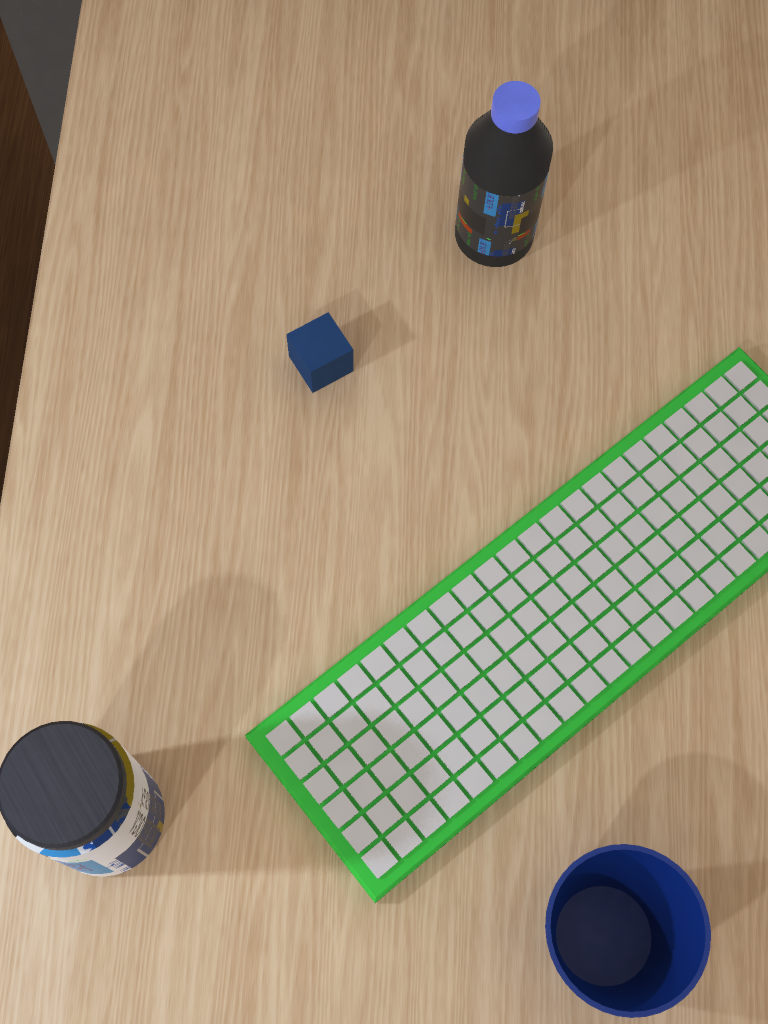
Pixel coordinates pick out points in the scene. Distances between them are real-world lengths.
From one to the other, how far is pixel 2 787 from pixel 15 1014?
0.181 meters

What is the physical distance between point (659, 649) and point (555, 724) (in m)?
0.085

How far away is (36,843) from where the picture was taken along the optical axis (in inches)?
26.93

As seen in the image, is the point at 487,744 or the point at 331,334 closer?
the point at 487,744

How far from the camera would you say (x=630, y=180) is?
992 mm

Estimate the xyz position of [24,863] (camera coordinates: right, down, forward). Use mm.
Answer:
(-221, 216, 816)

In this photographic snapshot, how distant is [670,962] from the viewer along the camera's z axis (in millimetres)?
762

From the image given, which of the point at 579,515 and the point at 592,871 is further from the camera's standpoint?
the point at 579,515

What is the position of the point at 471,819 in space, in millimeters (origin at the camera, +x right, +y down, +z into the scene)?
(54, 189, 816)

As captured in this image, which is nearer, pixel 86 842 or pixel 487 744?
pixel 86 842

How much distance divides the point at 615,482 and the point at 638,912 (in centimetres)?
27.6

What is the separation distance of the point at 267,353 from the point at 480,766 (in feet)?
1.069

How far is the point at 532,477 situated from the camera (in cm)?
90.9

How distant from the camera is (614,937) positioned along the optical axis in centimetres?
80.2

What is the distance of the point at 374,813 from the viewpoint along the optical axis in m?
0.813

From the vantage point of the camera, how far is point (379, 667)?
84.4cm

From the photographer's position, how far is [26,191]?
1.484 meters
